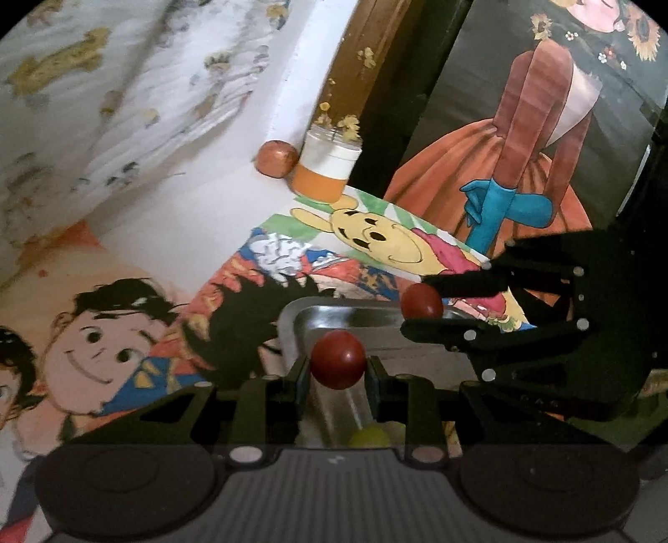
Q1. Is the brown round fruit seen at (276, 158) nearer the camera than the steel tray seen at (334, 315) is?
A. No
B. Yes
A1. A.

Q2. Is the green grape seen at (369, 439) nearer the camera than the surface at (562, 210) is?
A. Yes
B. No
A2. A.

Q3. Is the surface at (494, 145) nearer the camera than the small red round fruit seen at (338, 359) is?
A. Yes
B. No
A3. B.

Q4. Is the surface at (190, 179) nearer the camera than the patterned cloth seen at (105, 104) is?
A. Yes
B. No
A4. B.

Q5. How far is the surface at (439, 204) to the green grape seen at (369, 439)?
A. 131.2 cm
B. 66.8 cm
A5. B.

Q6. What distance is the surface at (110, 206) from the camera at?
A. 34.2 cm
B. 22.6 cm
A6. B.

